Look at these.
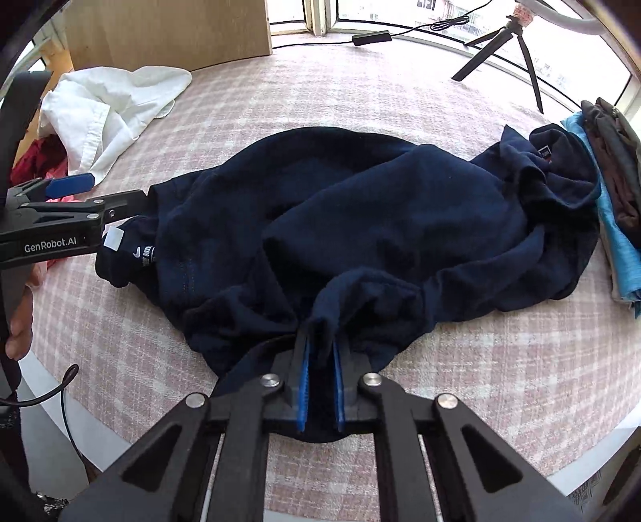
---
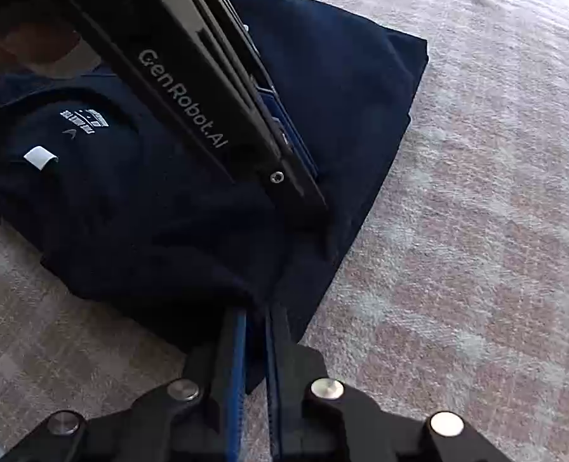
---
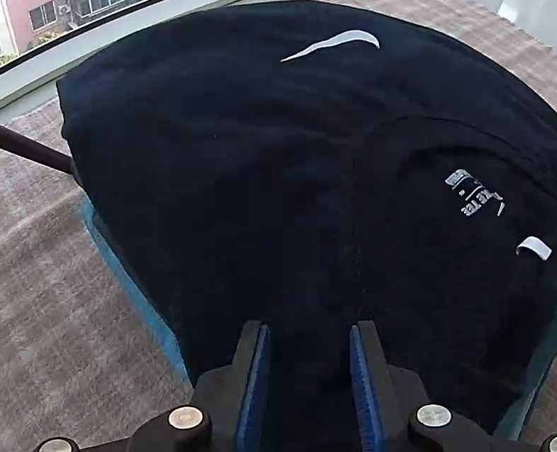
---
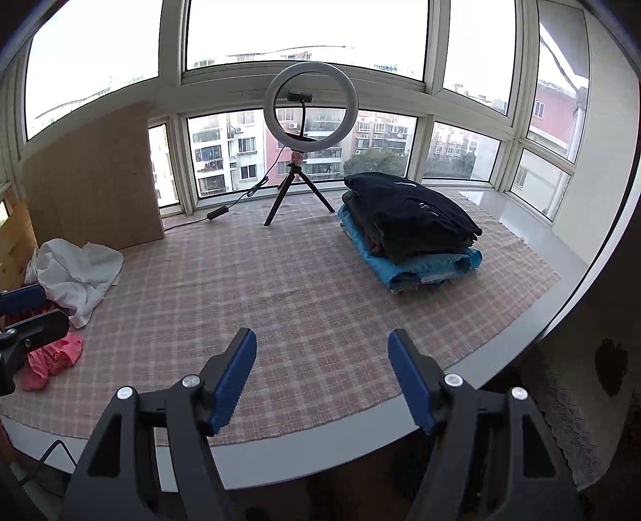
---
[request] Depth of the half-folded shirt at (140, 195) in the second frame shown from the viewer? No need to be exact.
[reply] 17 centimeters
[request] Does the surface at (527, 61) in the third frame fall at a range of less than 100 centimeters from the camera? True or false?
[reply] true
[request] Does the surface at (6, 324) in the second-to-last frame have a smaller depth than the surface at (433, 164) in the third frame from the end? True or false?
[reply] false
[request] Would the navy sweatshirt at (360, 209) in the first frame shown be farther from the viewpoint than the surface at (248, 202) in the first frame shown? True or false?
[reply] false
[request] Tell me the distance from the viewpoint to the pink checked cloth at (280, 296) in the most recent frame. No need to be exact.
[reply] 49 centimeters
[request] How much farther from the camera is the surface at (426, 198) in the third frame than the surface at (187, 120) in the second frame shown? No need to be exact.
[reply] 7 centimeters
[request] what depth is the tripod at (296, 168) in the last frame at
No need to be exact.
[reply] 62 centimeters
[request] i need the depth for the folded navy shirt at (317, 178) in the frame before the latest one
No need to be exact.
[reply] 16 centimeters
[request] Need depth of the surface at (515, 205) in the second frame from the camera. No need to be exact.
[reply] 19 centimeters
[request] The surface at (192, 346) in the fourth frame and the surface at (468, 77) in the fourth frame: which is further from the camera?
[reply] the surface at (468, 77) in the fourth frame
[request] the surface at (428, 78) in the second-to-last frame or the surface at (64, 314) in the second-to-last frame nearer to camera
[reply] the surface at (428, 78) in the second-to-last frame
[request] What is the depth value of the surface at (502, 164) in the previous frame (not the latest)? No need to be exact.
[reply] 19 centimeters
